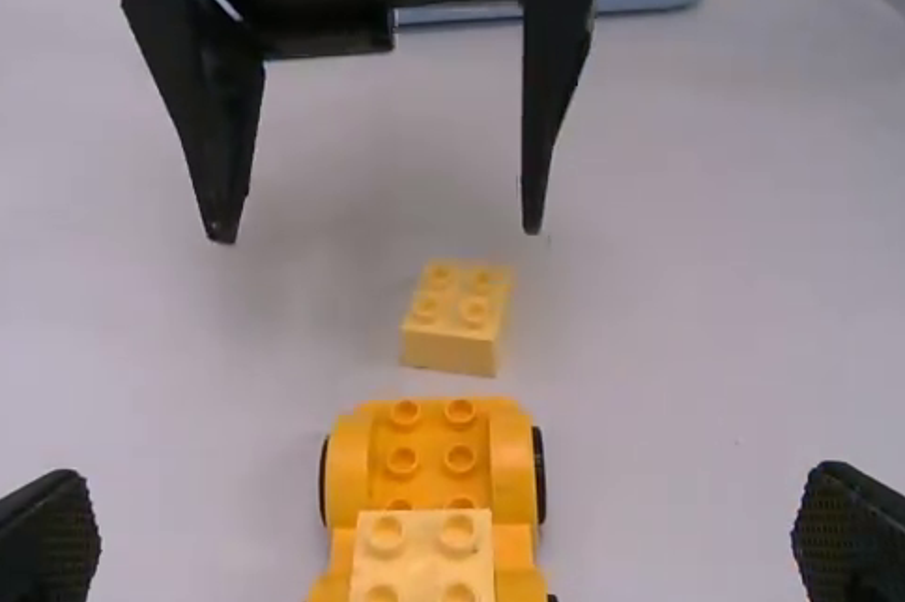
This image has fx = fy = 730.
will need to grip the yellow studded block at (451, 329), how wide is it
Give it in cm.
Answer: 3.1 centimeters
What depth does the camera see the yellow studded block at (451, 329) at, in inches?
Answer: About 9.6 inches.
